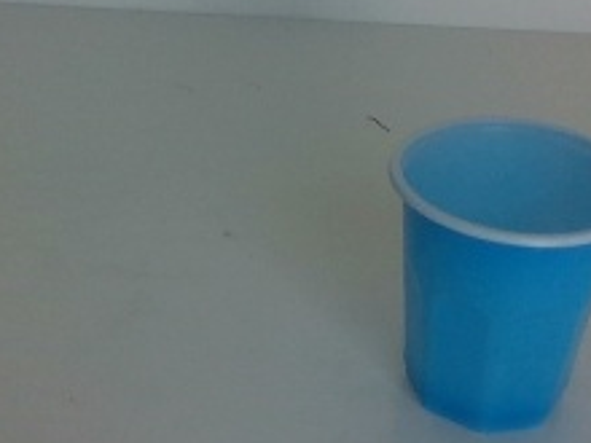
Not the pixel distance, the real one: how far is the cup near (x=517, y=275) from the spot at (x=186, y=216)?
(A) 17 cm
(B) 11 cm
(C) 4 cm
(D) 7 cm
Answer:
(A) 17 cm
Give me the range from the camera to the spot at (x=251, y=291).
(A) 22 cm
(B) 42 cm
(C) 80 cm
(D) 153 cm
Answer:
(B) 42 cm
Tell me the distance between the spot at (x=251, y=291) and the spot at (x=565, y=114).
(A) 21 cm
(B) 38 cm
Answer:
(A) 21 cm
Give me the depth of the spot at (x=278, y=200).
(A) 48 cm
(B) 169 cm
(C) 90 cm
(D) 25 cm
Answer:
(A) 48 cm
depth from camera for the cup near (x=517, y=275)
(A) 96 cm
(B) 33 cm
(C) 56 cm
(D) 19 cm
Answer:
(B) 33 cm
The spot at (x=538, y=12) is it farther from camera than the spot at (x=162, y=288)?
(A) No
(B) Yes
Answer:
(B) Yes
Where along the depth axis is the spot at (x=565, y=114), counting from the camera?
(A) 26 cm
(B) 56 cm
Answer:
(B) 56 cm
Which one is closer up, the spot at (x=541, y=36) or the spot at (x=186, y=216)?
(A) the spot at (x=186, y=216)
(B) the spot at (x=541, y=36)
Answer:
(A) the spot at (x=186, y=216)
